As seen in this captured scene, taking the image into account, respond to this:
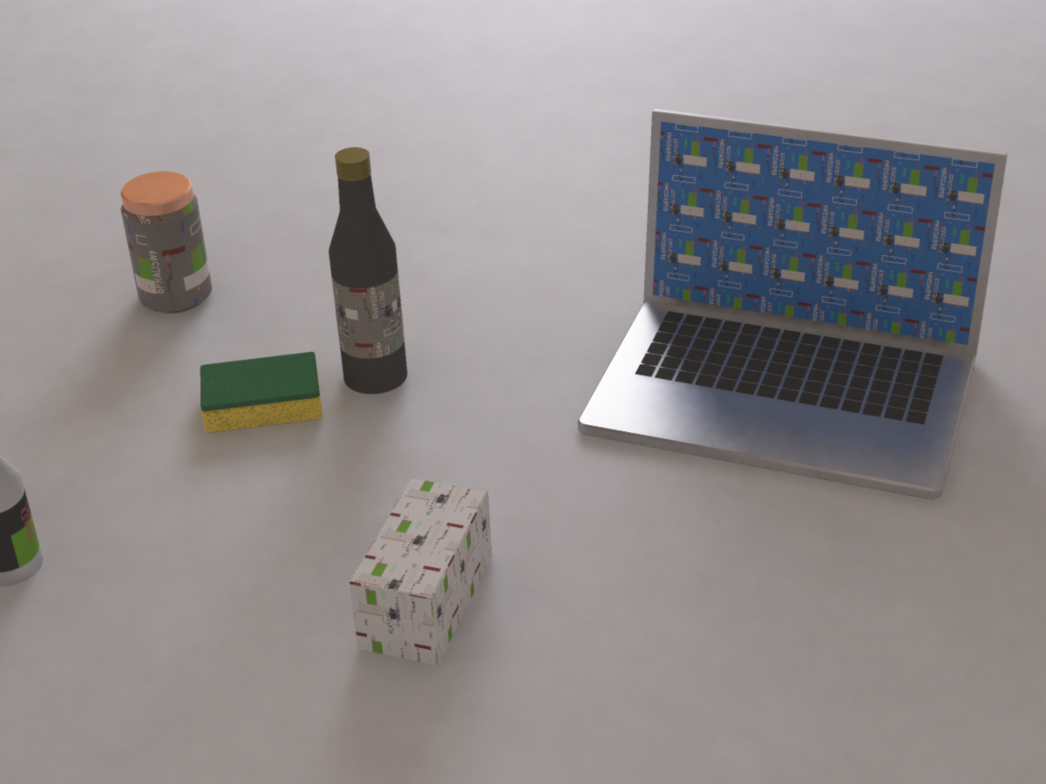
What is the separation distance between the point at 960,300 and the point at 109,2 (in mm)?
1363

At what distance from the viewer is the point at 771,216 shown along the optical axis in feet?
5.075

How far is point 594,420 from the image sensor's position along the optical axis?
1.478 metres

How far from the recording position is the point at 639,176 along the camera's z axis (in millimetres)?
1870

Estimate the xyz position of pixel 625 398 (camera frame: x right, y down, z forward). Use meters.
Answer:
(0.092, 0.006, 1.503)

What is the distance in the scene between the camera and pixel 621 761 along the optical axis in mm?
1169

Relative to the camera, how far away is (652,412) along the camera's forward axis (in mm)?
1484

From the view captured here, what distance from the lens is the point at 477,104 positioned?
203.6 centimetres

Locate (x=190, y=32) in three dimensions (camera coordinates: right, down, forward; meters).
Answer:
(-0.448, -0.484, 2.247)

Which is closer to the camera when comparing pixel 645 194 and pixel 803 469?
pixel 803 469

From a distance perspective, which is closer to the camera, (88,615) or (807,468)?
(88,615)

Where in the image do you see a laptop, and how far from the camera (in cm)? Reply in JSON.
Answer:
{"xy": [805, 301], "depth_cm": 157.4}

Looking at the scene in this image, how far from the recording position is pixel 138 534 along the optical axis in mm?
1390

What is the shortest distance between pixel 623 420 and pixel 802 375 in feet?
0.578

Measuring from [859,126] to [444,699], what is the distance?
1008 mm

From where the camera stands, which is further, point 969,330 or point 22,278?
point 22,278

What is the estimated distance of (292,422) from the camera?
1.509m

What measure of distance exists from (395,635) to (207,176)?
831 mm

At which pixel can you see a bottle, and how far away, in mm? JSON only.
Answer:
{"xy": [365, 283], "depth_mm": 1474}
